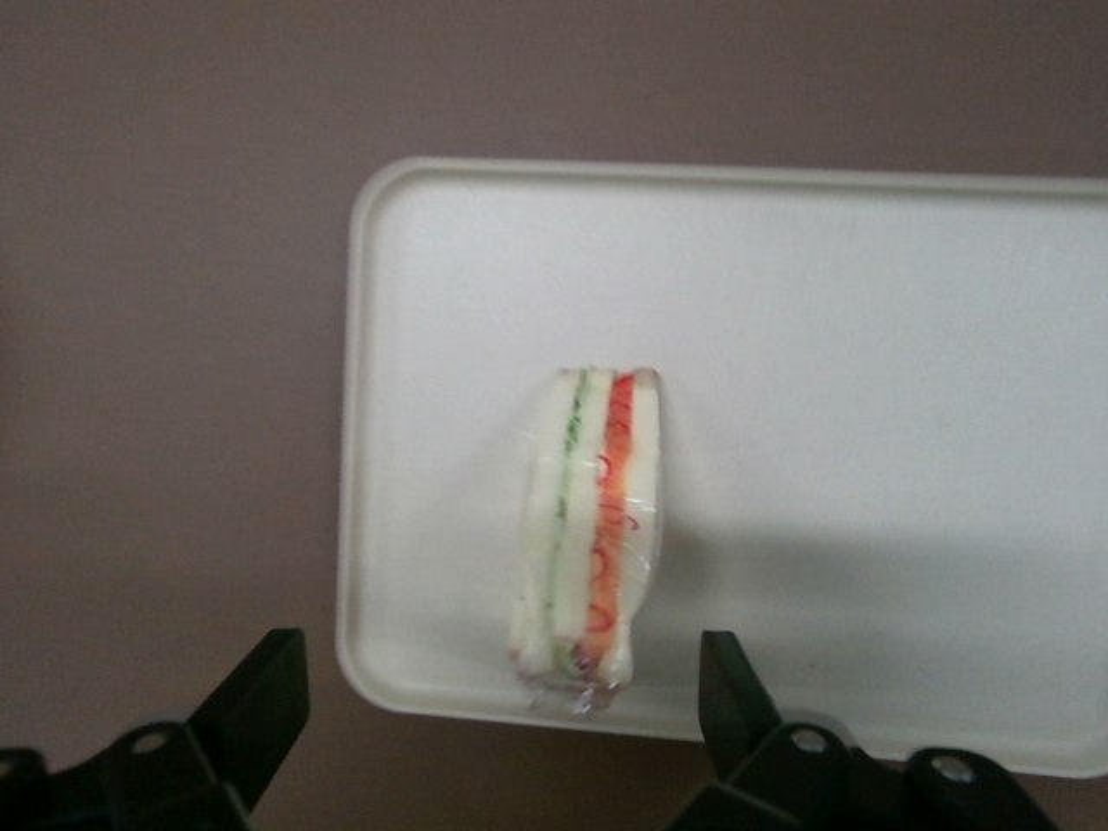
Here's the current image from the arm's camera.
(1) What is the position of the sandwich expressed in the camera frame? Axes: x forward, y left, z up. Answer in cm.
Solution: (24.8, -1.1, -4.2)
